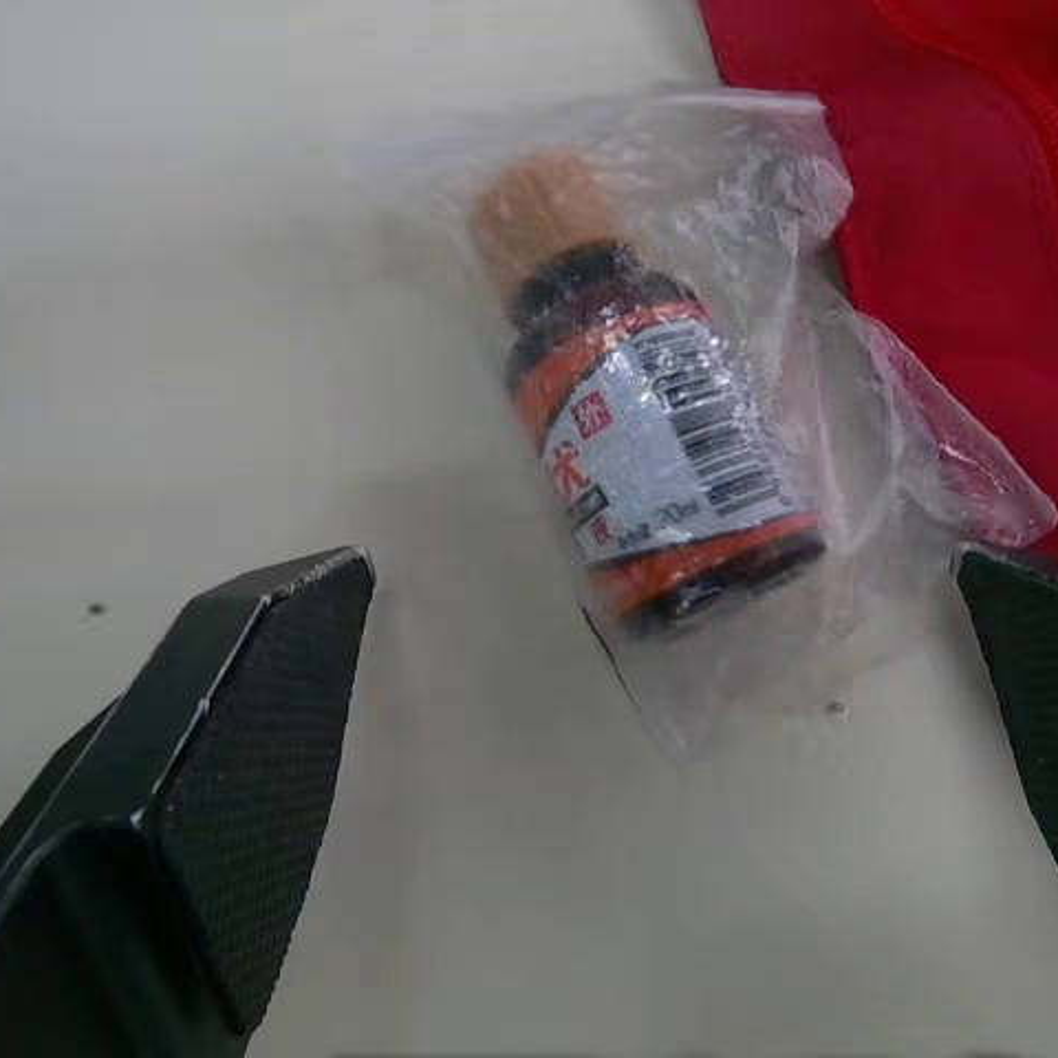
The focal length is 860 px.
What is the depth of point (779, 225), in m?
0.118
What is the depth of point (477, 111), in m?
0.127
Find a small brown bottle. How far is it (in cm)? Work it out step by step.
Location: (655, 446)
Edge pixels: (529, 433), (719, 335)
Span in pixels = sqrt((719 - 529)**2 + (433 - 335)**2) = 214 px
Actual span ~ 2.6 cm
Depth = focal length * actual span / span in pixels = 860 * 2.6 / 214 = 10.4 cm
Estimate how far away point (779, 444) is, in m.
0.100
